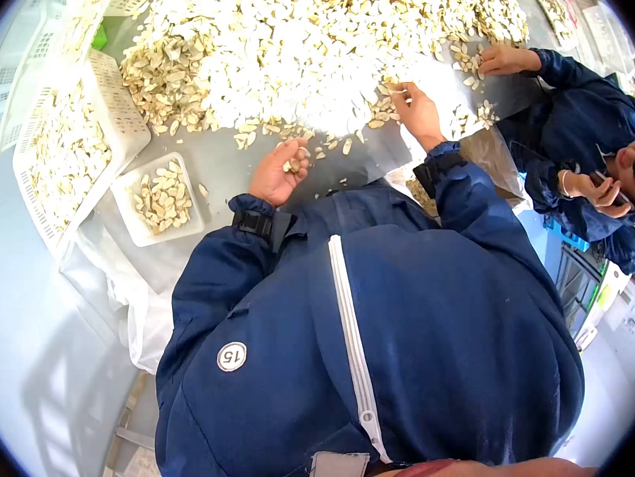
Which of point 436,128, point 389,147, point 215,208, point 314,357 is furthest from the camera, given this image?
point 215,208

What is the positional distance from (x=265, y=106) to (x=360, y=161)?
23.5 centimetres

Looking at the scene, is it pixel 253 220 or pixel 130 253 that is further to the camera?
pixel 130 253

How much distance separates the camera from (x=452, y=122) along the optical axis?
46.1 centimetres

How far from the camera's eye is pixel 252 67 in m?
0.35

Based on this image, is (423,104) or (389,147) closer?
(423,104)

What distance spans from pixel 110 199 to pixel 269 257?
1.703ft

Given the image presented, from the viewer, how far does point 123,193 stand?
491 mm

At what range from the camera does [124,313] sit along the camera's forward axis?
690 mm

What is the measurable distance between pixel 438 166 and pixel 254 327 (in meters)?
0.35

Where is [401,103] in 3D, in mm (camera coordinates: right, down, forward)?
(158, -247, 384)

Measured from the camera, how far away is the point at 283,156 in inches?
15.93

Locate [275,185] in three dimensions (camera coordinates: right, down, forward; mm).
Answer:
(-71, -89, 406)

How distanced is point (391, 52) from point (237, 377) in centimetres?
58.7

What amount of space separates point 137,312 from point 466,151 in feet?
4.23

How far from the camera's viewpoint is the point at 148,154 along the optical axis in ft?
1.55

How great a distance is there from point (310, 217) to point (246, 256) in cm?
11.8

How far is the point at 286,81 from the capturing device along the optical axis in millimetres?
414

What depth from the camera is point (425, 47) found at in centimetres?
37.5

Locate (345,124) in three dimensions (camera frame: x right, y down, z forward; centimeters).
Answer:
(5.9, -23.7, 47.1)

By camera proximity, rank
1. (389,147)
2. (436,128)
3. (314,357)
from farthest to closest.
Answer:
(389,147) > (436,128) > (314,357)

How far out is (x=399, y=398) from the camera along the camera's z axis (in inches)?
5.01
